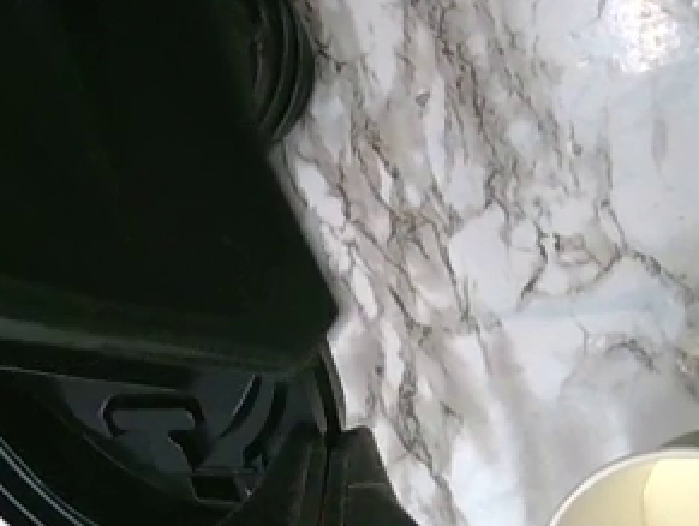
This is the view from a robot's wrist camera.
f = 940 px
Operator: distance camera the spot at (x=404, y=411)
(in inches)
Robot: 16.2 in
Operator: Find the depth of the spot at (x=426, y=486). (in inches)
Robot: 16.0 in
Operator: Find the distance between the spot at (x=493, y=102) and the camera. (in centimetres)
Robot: 39.1 cm
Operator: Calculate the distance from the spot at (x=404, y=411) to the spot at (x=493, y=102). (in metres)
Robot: 0.137 m
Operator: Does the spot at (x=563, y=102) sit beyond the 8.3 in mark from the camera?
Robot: yes
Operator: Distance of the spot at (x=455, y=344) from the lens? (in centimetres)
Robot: 40.0 cm
